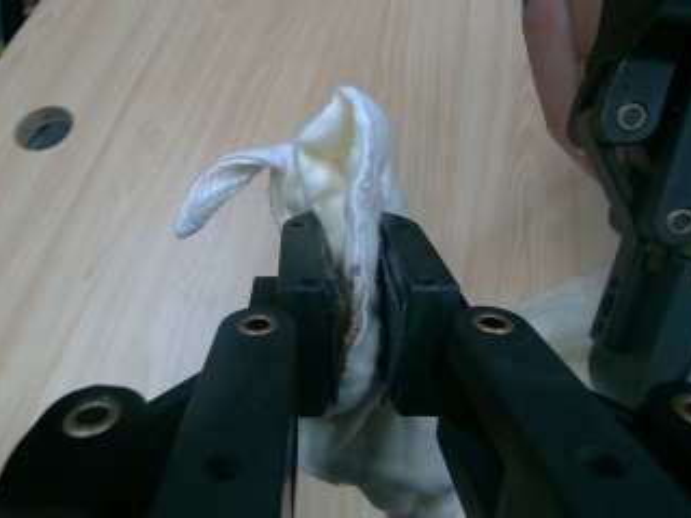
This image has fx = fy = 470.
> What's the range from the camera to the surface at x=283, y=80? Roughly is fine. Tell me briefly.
404mm, roughly.
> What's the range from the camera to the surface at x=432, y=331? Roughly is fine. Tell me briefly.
84mm, roughly.
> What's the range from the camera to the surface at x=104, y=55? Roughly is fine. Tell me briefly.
419mm, roughly.
